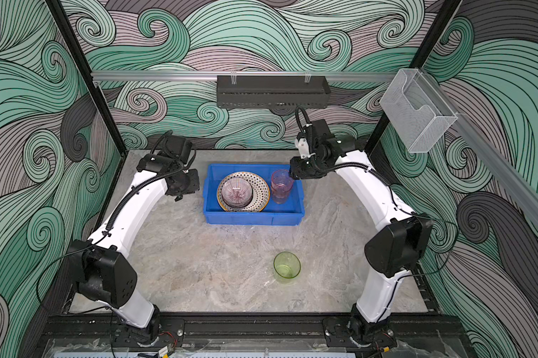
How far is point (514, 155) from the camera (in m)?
0.62
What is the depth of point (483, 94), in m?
0.70
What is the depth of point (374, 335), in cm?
68.1
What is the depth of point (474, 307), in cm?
73.0
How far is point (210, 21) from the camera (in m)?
0.84
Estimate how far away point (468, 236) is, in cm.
75.2
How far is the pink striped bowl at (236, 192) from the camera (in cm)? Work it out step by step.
Endpoints: (226, 202), (247, 181)
True size ≈ 11.3 cm
Size in the image = √((247 − 226)² + (202 − 181)²) = 30 px
Focal length ≈ 260 px
Distance from the camera = focal length × true size ÷ size in the image = 260 × 11.3 ÷ 30 = 97.9 cm
